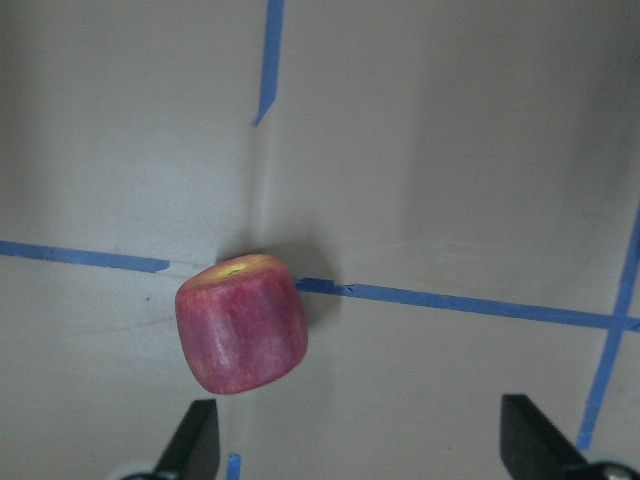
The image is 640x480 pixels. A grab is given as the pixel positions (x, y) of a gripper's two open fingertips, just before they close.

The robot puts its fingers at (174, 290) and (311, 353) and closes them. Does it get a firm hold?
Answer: Yes

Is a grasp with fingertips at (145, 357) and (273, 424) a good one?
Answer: No

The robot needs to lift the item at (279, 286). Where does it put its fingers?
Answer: [[174, 333], [318, 302]]

